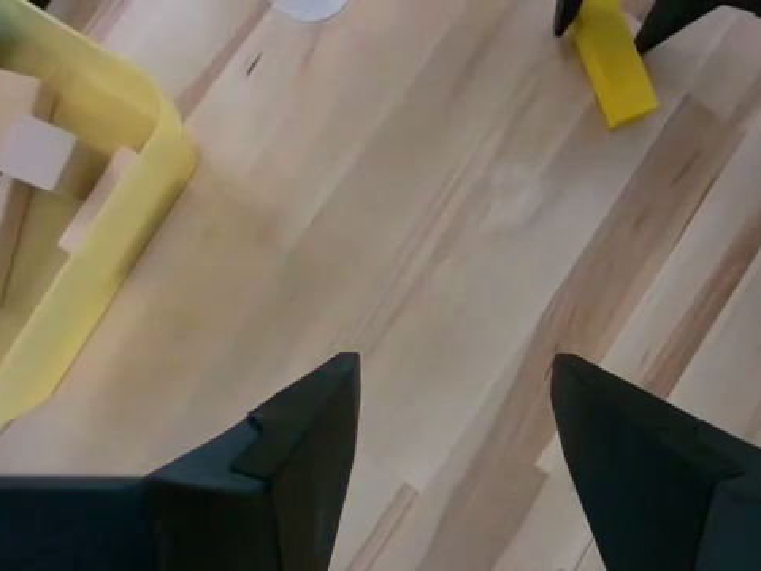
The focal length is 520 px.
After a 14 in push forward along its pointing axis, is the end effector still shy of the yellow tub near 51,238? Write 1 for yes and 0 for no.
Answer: 0
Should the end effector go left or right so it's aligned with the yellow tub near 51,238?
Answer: left
